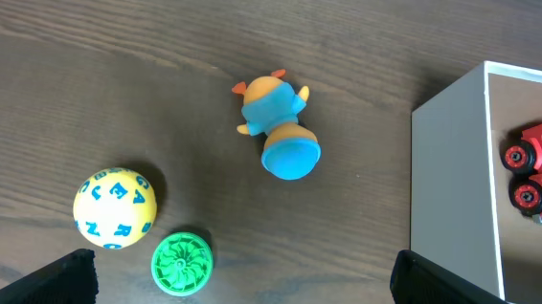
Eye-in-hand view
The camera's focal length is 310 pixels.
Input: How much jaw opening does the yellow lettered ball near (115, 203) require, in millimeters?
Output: That'd be about 62 mm.
